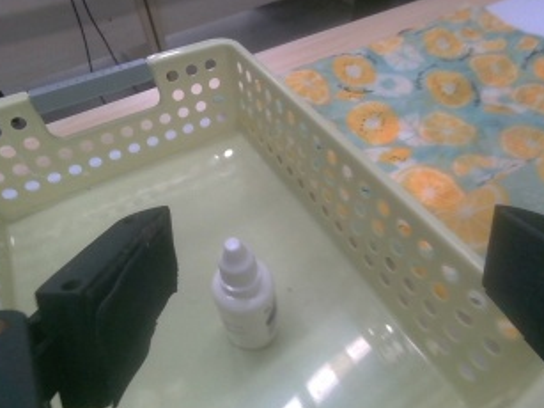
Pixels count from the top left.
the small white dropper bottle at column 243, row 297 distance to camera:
176 millimetres
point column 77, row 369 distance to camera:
66 millimetres
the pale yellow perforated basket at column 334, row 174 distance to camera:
225 millimetres
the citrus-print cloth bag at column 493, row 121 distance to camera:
328 millimetres
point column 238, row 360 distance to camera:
213 millimetres
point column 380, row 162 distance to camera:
305 millimetres
